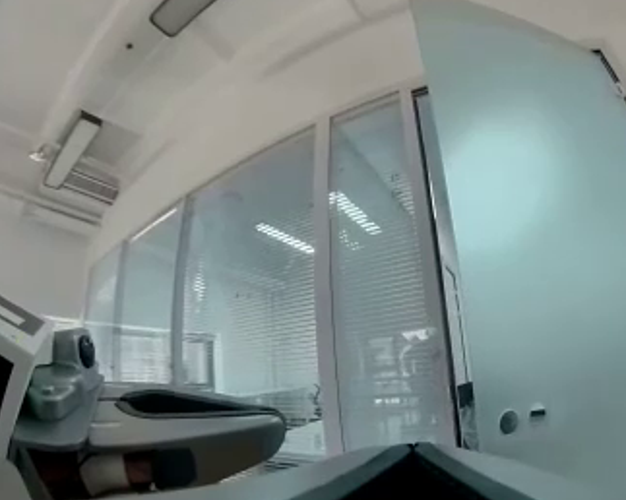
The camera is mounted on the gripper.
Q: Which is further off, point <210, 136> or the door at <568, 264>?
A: point <210, 136>
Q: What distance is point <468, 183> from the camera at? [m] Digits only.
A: 0.477
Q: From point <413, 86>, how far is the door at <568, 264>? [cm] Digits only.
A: 104.5
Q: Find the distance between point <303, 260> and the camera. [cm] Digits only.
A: 121.7
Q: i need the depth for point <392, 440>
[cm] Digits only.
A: 80.0
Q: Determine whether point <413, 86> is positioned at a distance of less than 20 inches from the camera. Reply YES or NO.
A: NO
